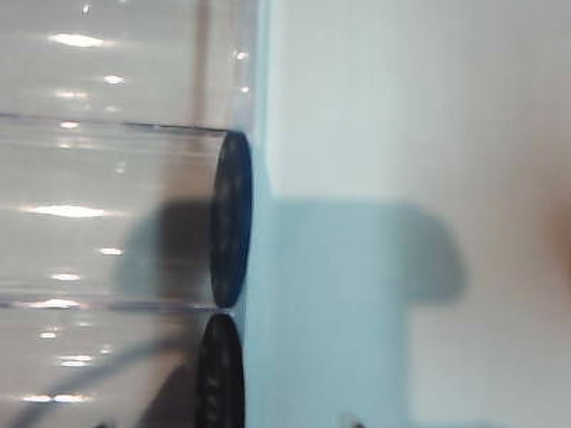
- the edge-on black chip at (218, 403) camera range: 131 mm.
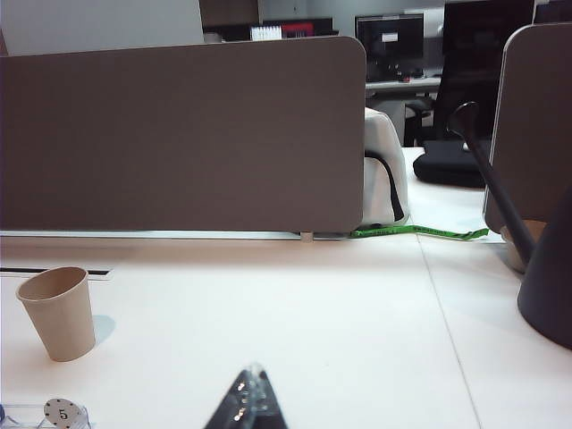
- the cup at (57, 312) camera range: 450 mm.
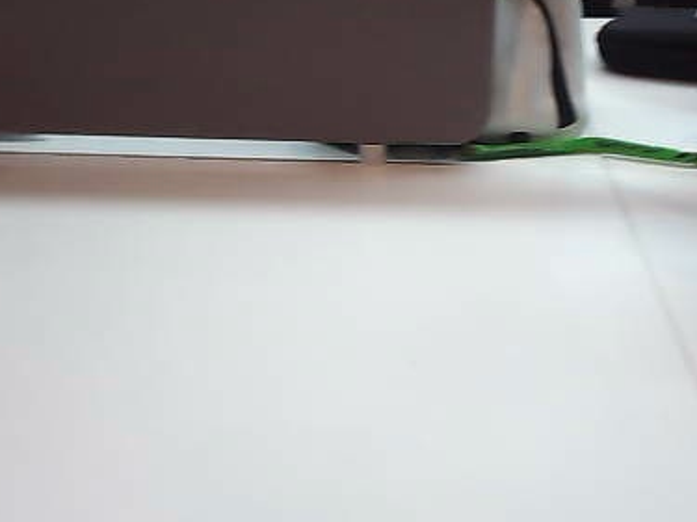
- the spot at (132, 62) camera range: 705 mm.
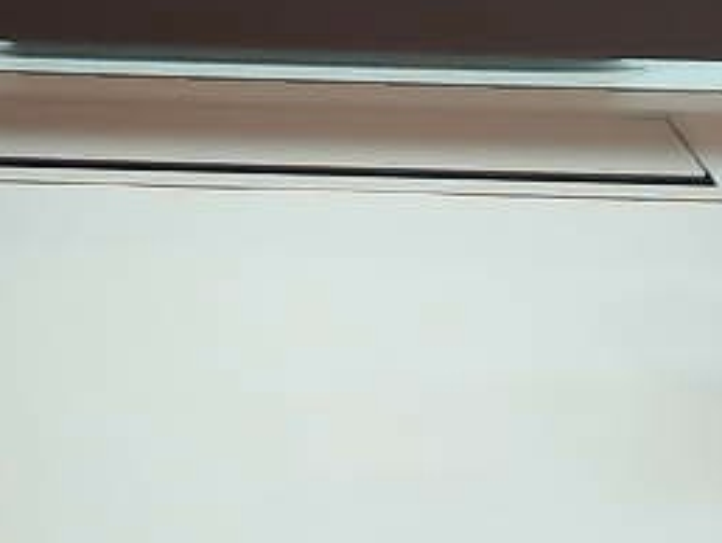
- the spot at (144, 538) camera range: 357 mm.
